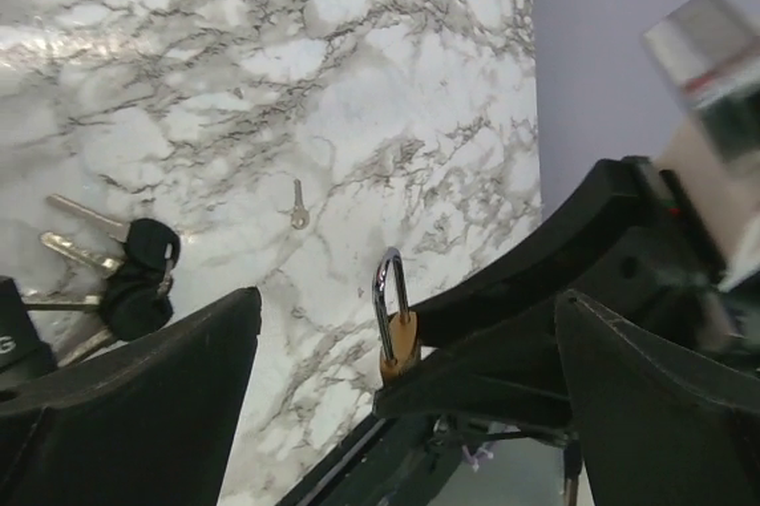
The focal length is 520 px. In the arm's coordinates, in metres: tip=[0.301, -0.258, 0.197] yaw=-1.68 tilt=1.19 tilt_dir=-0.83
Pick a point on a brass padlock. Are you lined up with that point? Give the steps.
Brass padlock: at (400, 340)
Spot straight below the gripper: (89, 254)
Error right in the picture ≈ 0.044 m
Error up in the picture ≈ -0.028 m
Picture right, in the arm's axes = (cos(yaw), sin(yaw)) = (cos(-1.68), sin(-1.68)) = (-0.109, -0.994)
Picture up, in the arm's axes = (-sin(yaw), cos(yaw)) = (0.994, -0.109)
Move = error right × picture right + error up × picture up = 0.044 × (-0.109, -0.994) + (-0.028) × (0.994, -0.109) = (-0.033, -0.041) m
Goal = tip + move = (0.301, -0.258) + (-0.033, -0.041) = (0.268, -0.299) m
Length of the move = √((-0.033)² + (-0.041)²) = 0.053 m
Lined up (within 0.02 m)? 0.053 ≥ 0.02, so no
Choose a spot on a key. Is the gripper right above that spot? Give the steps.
Key: at (152, 243)
Spot straight below the gripper: (89, 254)
Error right in the picture ≈ 0.025 m
Error up in the picture ≈ 0.004 m
Picture right, in the arm's axes = (cos(yaw), sin(yaw)) = (cos(-1.68), sin(-1.68)) = (-0.109, -0.994)
Picture up, in the arm's axes = (-sin(yaw), cos(yaw)) = (0.994, -0.109)
Move = error right × picture right + error up × picture up = 0.025 × (-0.109, -0.994) + 0.004 × (0.994, -0.109) = (0.001, -0.025) m
Goal = tip + move = (0.301, -0.258) + (0.001, -0.025) = (0.302, -0.283) m
Length of the move = √(0.001² + (-0.025)²) = 0.025 m
Lined up (within 0.02 m)? 0.025 ≥ 0.02, so no
